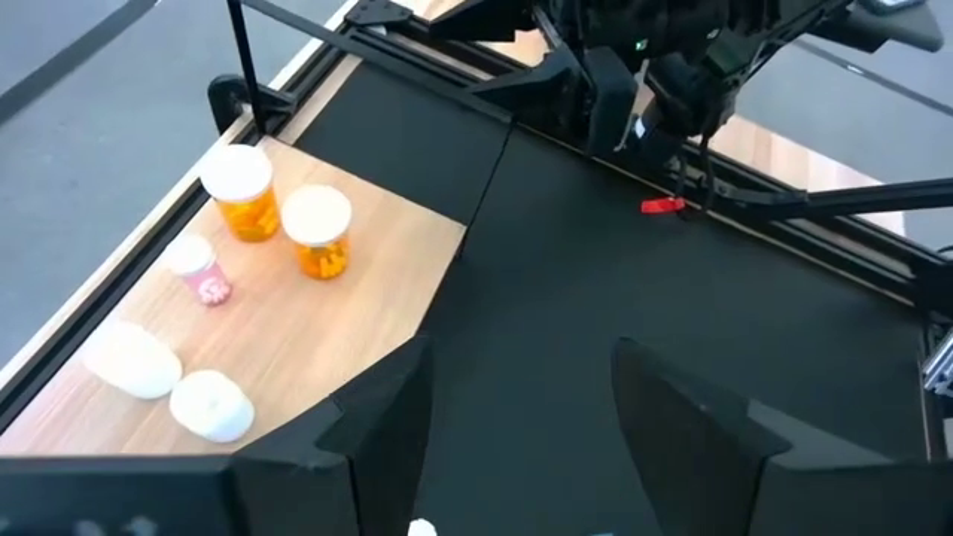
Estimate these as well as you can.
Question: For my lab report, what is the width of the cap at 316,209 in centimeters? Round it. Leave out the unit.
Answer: 5

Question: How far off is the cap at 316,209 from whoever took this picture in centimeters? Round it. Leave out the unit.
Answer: 32

